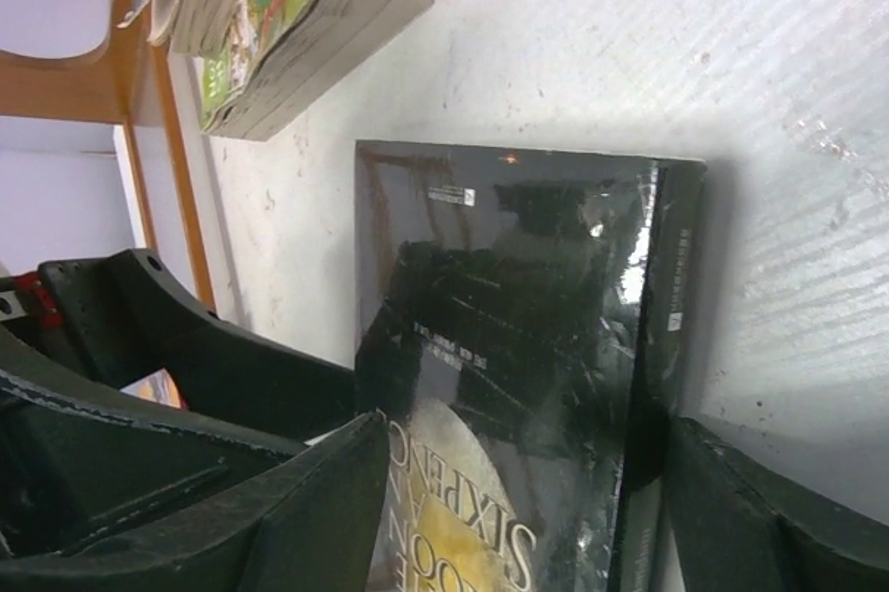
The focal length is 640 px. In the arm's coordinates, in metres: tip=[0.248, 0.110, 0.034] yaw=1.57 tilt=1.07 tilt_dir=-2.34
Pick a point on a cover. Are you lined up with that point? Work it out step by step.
Cover: at (525, 246)
Spot straight below the gripper: (554, 421)
Gap right in the image ≈ -0.014 m
Gap up in the image ≈ 0.042 m
Image right, in the arm's axes = (cos(yaw), sin(yaw)) = (cos(1.57), sin(1.57)) = (0.001, 1.000)
Image up, in the arm's axes = (-sin(yaw), cos(yaw)) = (-1.000, 0.001)
Move = gap right · image right + gap up · image up = -0.014 · (0.001, 1.000) + 0.042 · (-1.000, 0.001) = (-0.042, -0.014) m
New position = tip + move = (0.248, 0.110) + (-0.042, -0.014) = (0.206, 0.096) m
Distance to move = √((-0.042)² + (-0.014)²) = 0.044 m
Lined up (within 0.02 m)? 0.044 ≥ 0.02, so no
